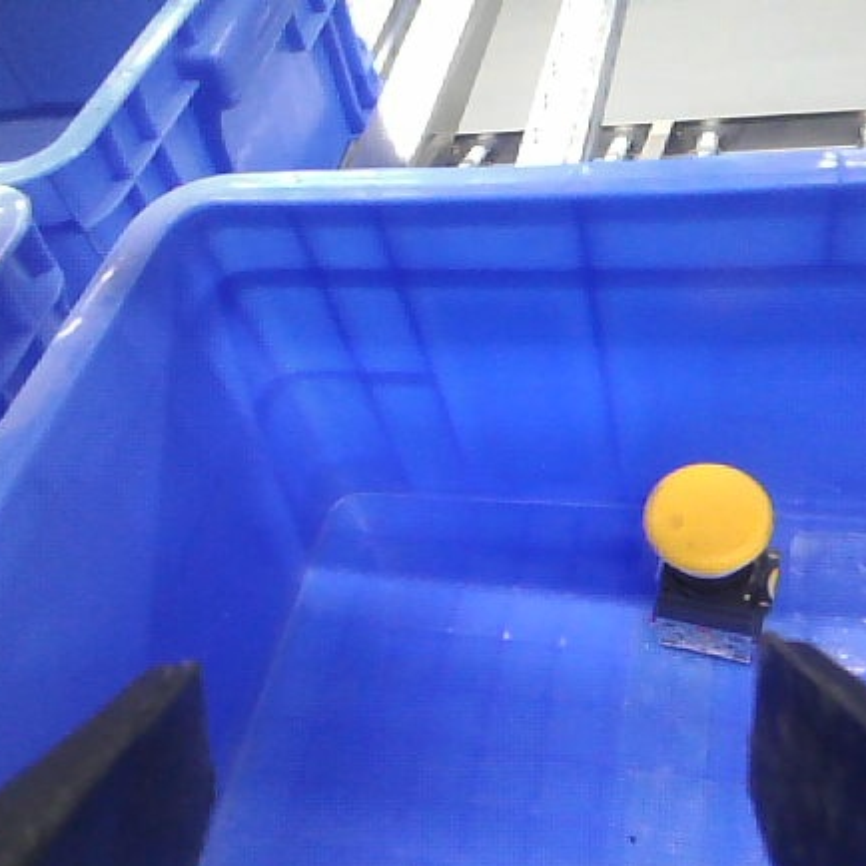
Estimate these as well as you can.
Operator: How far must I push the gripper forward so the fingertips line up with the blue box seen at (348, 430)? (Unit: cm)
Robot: 26.7 cm
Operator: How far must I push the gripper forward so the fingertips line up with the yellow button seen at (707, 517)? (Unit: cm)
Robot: 16.6 cm
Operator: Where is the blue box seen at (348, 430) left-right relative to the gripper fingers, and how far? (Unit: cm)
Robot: left 4.6 cm
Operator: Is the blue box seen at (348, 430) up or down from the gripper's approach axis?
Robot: down
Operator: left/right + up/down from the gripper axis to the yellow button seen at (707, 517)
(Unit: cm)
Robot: right 7.1 cm, then down 4.8 cm
